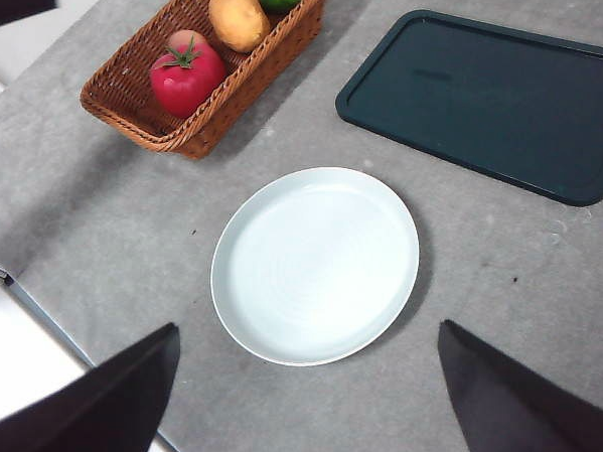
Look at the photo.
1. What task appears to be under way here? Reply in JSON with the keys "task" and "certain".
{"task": "possibly moving food items from the basket to the plate or tray", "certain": false}
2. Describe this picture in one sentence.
A round white plate sits empty on a grey surface, with a dark rectangular tray to its upper right and a brown woven basket holding a red tomato and other produce-like items at the upper left.
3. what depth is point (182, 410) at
approximately 37.7 cm
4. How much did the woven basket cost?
The photo doesn't show its price, so I can't tell.
